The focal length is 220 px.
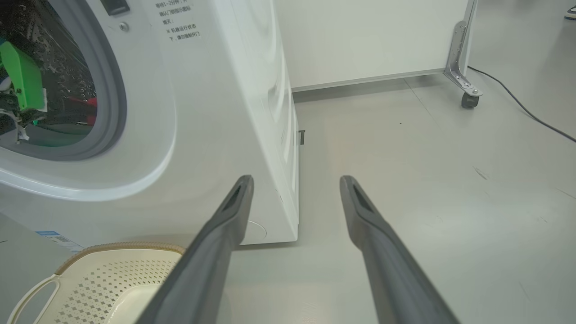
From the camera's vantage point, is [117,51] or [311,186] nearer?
[117,51]

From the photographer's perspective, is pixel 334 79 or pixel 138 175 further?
pixel 334 79

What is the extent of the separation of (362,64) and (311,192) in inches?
19.66

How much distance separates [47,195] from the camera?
0.352m

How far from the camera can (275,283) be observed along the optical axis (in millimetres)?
418

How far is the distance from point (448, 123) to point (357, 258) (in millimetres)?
526

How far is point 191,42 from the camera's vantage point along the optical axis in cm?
19.2

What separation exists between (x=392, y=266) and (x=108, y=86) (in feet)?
0.995

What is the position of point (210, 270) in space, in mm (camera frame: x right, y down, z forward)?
(-21, 31, 62)

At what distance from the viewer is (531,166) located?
1.658ft

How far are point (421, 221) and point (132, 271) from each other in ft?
1.939

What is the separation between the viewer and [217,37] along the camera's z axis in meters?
0.189

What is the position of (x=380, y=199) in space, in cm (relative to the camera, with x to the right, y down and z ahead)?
(22.2, 9.2, 52.0)

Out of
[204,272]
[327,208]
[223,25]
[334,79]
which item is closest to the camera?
[204,272]

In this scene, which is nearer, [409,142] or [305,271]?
[305,271]

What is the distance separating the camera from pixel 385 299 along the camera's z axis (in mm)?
58

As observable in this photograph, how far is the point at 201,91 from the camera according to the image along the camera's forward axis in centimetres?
22.3

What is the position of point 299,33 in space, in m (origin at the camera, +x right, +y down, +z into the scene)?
(0.045, -0.399, 0.698)

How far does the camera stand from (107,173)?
0.337 metres

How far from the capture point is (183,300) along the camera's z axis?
0.173 feet

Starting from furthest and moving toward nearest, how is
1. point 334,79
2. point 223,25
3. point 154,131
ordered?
point 334,79, point 154,131, point 223,25

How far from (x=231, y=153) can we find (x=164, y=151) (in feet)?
0.315

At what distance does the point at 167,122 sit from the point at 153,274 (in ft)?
1.081
